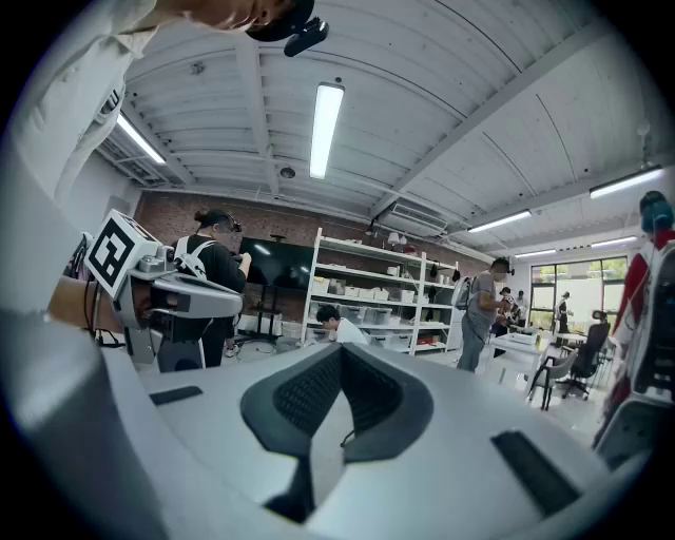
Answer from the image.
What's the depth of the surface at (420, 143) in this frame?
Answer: ~4.9 ft.
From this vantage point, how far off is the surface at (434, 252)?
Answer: ~12.3 ft.
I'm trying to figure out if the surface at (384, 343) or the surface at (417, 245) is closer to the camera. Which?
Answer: The surface at (384, 343).
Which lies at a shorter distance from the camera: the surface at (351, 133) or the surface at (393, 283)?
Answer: The surface at (351, 133).
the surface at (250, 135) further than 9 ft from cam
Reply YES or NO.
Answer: NO.
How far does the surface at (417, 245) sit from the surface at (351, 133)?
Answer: ~9.4 ft.
